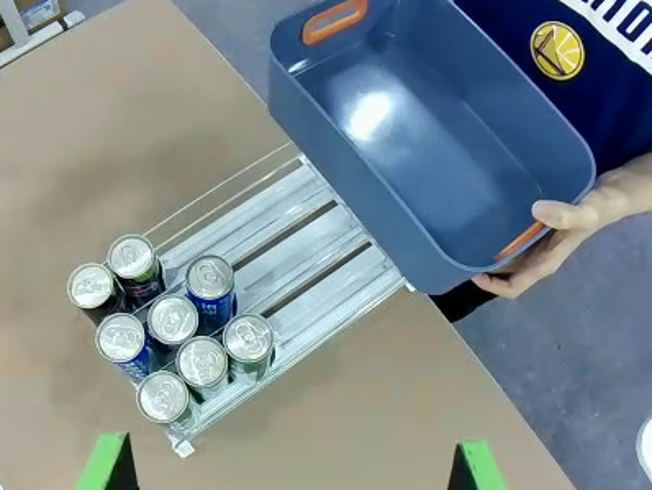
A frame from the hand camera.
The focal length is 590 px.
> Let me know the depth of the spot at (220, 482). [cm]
65.3 cm.
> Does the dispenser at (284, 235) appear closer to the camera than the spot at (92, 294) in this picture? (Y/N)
N.
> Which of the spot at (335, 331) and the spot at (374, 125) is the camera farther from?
The spot at (335, 331).
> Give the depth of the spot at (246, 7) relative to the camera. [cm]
205.6 cm.
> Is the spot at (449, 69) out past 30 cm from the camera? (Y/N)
Y.
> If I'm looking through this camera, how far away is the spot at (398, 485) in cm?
67.6 cm.
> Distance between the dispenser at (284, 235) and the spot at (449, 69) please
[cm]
31.4 cm.
